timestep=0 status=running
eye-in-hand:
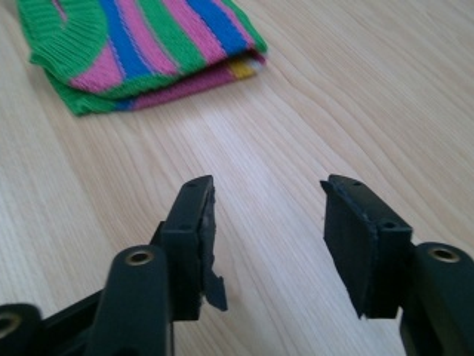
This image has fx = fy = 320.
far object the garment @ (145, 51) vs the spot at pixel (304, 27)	the spot at pixel (304, 27)
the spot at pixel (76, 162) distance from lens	16.7 cm
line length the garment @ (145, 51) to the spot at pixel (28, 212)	10.8 cm
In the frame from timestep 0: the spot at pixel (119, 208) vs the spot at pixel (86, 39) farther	the spot at pixel (86, 39)
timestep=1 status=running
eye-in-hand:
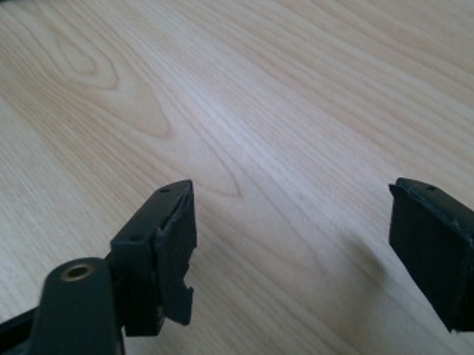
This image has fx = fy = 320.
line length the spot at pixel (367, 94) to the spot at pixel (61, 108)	13.5 cm
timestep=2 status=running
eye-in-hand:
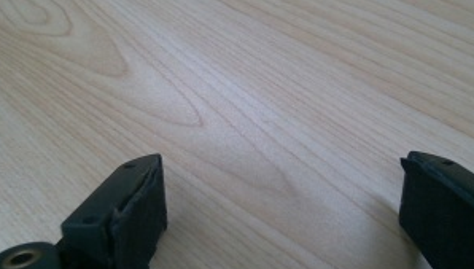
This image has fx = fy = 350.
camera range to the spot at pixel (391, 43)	14.1 cm
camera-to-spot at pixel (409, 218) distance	9.3 cm
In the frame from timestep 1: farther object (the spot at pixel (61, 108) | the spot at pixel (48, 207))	the spot at pixel (61, 108)
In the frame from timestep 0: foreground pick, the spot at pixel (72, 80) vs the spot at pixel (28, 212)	the spot at pixel (28, 212)
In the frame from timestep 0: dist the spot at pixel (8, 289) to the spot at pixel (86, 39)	13.9 cm
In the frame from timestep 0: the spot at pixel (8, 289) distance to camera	13.4 cm
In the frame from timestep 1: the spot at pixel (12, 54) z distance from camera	15.8 cm
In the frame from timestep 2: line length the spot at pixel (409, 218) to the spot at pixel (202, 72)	9.0 cm
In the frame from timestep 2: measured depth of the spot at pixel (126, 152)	12.1 cm
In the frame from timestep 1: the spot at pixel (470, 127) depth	13.5 cm
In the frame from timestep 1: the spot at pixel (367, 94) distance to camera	14.4 cm
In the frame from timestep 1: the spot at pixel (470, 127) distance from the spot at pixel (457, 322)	10.7 cm
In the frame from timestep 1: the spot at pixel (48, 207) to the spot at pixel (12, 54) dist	8.5 cm
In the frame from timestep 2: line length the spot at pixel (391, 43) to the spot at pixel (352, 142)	5.2 cm
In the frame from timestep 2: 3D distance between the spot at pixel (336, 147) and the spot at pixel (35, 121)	10.8 cm
